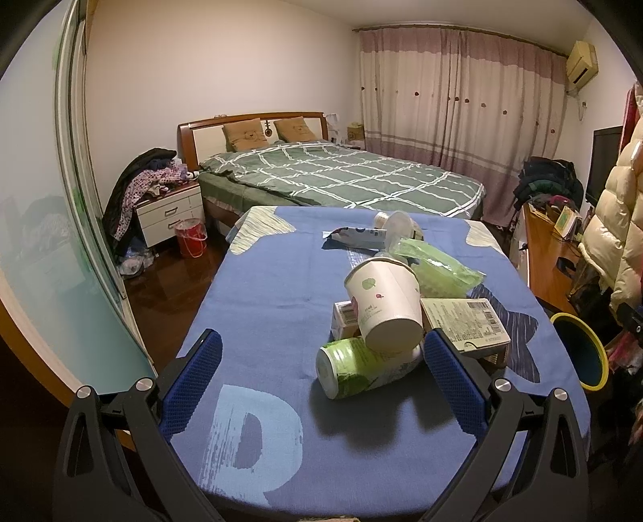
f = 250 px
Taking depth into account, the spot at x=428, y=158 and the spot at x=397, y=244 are 3.048 m apart.
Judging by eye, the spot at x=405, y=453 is 0.174 m from the camera.
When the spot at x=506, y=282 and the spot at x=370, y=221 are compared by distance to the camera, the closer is the spot at x=506, y=282.
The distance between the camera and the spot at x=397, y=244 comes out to 0.331 m.
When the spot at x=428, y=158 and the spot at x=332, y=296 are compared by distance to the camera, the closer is the spot at x=332, y=296.
